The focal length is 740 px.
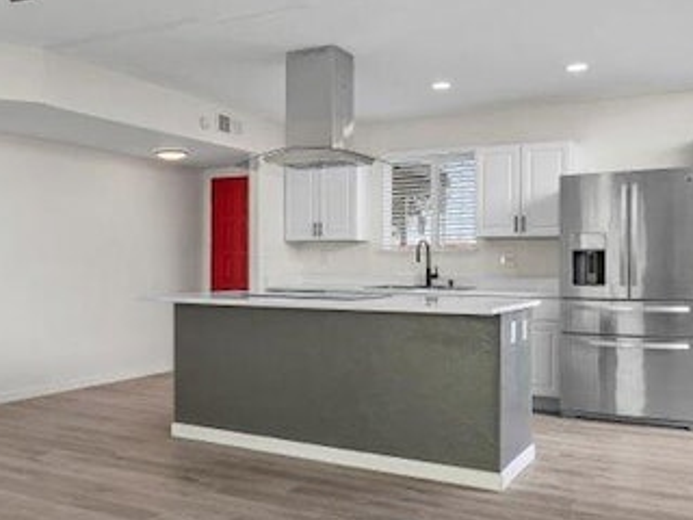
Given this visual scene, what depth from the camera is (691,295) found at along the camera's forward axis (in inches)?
222

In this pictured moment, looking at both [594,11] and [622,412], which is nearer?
[594,11]

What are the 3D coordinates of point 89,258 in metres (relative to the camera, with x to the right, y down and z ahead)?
(-2.49, -0.01, 6.86)

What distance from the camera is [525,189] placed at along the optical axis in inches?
259

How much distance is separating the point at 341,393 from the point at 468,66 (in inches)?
103

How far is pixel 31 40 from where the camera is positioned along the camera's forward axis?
4602 mm

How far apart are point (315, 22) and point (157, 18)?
0.94 meters

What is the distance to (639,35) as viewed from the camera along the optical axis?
4856 millimetres

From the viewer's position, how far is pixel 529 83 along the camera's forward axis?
609cm

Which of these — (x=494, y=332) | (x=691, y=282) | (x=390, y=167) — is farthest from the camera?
(x=390, y=167)

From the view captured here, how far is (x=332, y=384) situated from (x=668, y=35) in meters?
3.01

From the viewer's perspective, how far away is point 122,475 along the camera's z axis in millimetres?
3967

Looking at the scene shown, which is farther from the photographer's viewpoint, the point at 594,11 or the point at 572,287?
the point at 572,287

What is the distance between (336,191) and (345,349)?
3259 mm

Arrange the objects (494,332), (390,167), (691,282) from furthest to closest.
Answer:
1. (390,167)
2. (691,282)
3. (494,332)

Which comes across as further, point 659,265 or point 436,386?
point 659,265

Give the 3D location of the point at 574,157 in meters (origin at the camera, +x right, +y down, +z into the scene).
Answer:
(1.92, -0.88, 6.60)

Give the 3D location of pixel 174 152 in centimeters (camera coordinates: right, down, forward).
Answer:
(-163, -101, 677)

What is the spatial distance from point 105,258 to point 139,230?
22.9 inches

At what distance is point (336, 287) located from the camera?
24.5ft

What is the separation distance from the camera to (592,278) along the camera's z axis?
590 centimetres

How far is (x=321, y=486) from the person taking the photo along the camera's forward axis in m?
3.93

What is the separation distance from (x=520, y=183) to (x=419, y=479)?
10.8 ft
